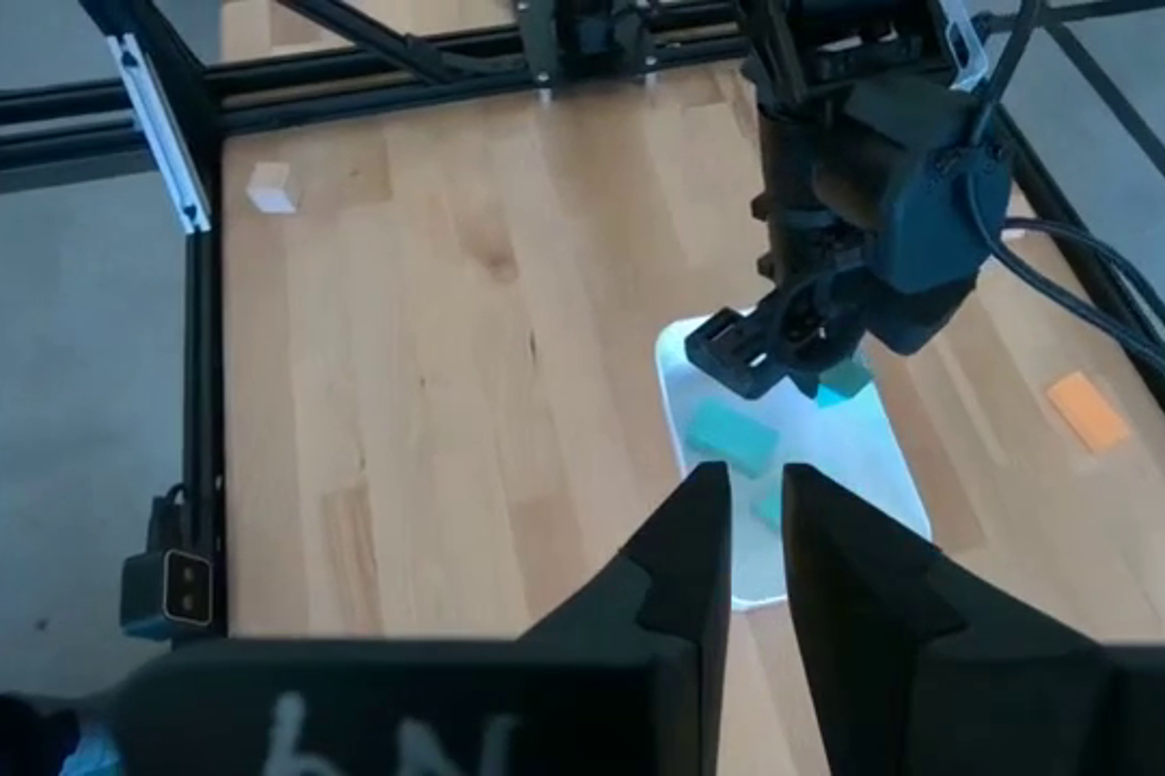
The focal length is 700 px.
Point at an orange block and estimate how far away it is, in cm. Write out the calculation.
Position in the image: (1084, 408)
Opposite edges: (1059, 379), (1114, 443)
Size in the image = √((1114 − 1059)² + (443 − 379)²) = 84 px
Actual size ≈ 6.5 cm
Distance = focal length × actual size ÷ size in the image = 700 × 6.5 ÷ 84 = 54.2 cm
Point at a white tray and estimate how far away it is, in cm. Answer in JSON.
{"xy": [835, 438], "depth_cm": 53.8}
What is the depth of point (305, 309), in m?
0.57
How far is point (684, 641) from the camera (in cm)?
5.9
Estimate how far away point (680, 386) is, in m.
0.55
